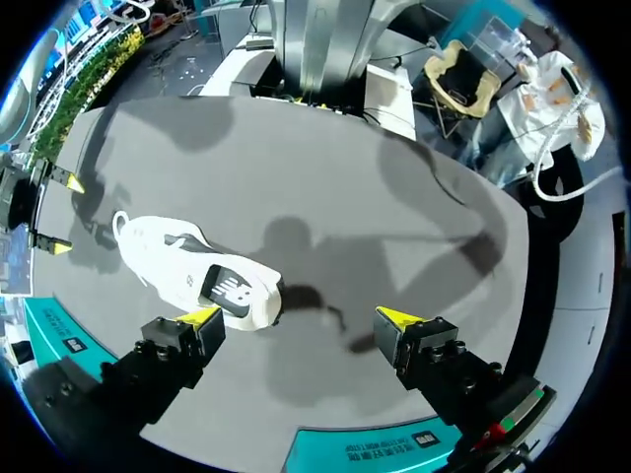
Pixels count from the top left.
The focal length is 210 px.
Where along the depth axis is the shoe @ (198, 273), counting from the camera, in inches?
About 8.2 in from the camera.

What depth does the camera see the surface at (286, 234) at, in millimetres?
320 mm or so.

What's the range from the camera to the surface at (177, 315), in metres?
I'd say 0.282 m.

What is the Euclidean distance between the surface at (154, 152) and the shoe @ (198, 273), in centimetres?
I get 30.6 cm.

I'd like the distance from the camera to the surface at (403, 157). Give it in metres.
I'd estimate 0.361 m.

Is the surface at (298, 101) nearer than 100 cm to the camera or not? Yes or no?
yes

